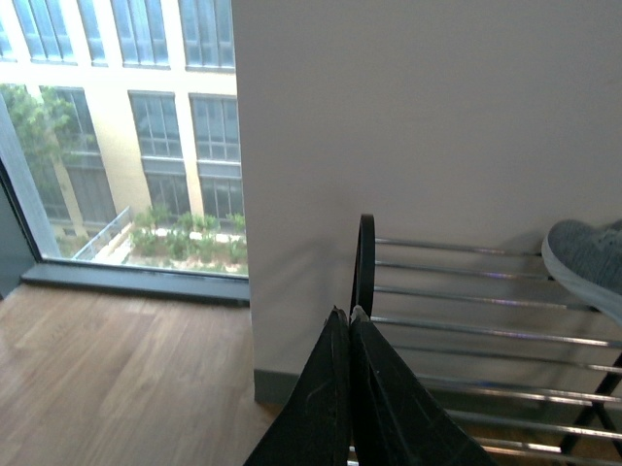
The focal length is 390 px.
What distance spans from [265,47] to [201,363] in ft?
2.571

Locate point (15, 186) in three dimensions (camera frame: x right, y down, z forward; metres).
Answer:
(-0.826, -0.140, 1.071)

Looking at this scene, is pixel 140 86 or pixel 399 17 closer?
pixel 399 17

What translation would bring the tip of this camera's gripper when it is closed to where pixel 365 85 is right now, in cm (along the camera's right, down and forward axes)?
(6.0, -21.1, 38.4)

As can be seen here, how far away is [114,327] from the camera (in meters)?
1.081

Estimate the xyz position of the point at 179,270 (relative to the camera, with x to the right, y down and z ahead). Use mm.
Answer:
(-416, 106, 1223)

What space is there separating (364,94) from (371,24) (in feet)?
0.261

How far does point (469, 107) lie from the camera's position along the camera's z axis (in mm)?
488

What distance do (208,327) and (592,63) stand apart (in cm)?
100.1

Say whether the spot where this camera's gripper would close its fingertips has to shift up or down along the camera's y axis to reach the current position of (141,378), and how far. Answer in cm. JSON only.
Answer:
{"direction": "down", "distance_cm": 32.3}

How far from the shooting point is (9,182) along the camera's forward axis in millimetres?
1060

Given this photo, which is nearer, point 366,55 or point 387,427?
point 387,427

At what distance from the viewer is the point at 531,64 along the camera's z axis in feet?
1.487

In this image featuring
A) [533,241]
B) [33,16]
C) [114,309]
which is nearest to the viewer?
[533,241]

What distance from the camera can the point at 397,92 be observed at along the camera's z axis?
487mm

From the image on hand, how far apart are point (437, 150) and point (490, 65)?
0.385 feet

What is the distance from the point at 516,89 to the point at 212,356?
0.881 meters

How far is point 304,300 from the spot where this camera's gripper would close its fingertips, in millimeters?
603

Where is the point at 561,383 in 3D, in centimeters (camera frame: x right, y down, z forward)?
(46.6, 27.5, 71.7)

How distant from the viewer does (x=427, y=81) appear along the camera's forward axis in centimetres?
47.6

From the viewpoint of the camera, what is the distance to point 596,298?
0.467 m

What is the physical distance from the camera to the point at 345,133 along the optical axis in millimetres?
524

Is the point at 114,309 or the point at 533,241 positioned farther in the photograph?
the point at 114,309

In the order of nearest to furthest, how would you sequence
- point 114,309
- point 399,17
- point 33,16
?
point 399,17 < point 33,16 < point 114,309

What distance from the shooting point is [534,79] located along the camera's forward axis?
46.1 centimetres

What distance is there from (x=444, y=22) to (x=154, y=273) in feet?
3.617

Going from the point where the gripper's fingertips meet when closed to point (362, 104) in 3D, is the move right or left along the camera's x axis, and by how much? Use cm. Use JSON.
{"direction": "right", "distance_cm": 5.7}
